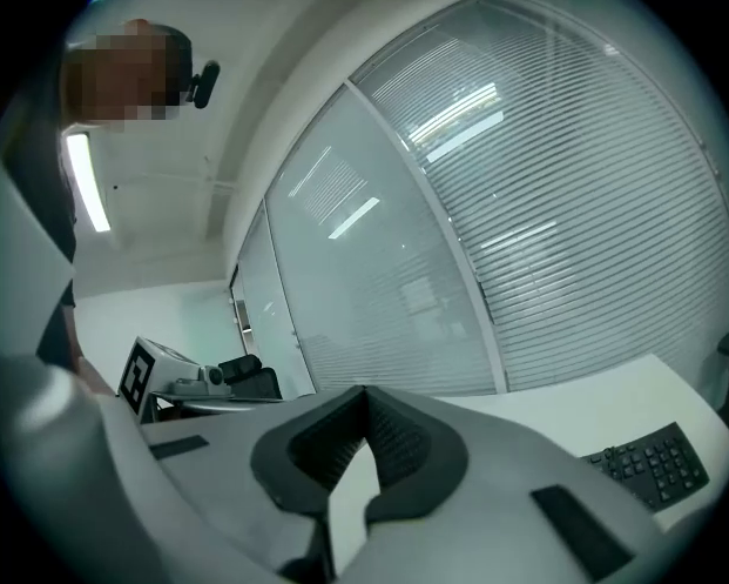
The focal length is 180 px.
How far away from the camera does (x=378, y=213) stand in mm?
634

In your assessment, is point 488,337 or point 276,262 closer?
point 488,337

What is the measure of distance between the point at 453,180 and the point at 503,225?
200mm

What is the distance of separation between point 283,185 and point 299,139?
0.324 metres

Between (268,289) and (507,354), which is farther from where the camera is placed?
(268,289)

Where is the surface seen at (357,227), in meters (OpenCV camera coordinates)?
(-0.030, -0.265, 0.704)

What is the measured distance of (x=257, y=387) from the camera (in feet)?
3.668

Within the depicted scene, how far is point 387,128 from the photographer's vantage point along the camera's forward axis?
541 millimetres

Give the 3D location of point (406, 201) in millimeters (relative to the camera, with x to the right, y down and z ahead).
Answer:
(143, -309, 558)

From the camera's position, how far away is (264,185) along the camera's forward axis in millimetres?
1205

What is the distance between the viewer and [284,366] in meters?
1.318

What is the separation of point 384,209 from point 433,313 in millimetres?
408

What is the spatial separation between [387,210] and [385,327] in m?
0.436

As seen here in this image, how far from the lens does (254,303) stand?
1597mm

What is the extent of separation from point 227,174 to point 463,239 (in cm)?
272.6

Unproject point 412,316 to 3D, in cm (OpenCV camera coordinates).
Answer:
(16.6, 8.5, 59.6)

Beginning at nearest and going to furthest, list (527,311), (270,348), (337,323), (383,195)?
(527,311) → (383,195) → (337,323) → (270,348)

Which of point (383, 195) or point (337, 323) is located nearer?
point (383, 195)

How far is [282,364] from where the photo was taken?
53.12 inches

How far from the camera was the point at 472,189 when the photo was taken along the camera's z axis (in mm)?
424

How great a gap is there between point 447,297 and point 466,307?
0.063 m

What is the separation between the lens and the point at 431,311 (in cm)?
55.2

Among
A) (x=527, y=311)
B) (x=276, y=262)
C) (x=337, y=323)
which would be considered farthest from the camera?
(x=276, y=262)
